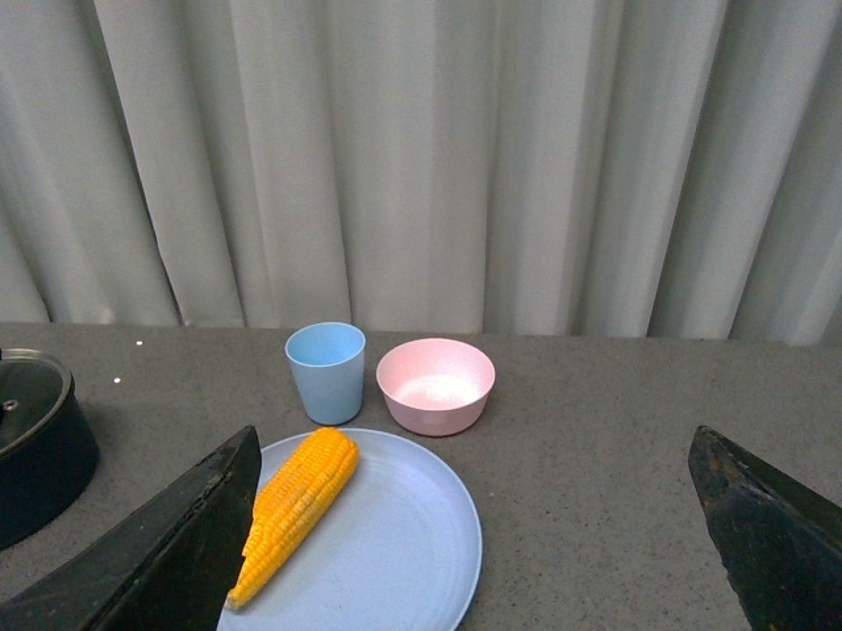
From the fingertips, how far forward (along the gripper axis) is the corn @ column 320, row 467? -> 22.5 cm
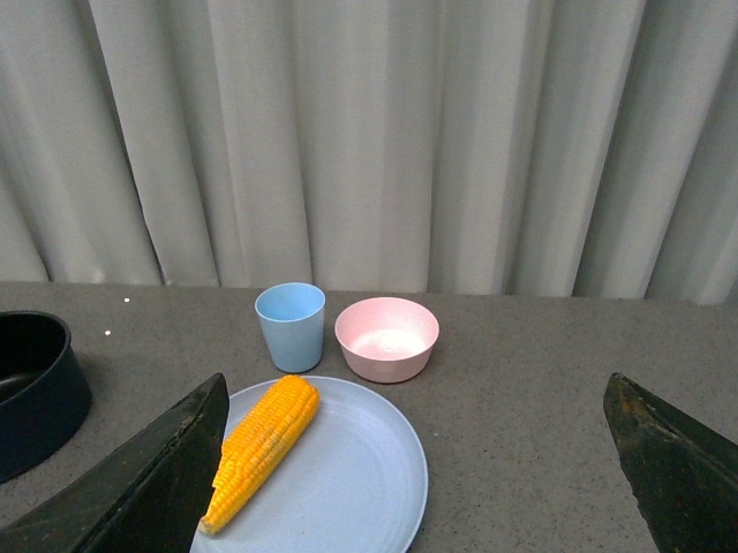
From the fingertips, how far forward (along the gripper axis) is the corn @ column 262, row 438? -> 19.0 cm
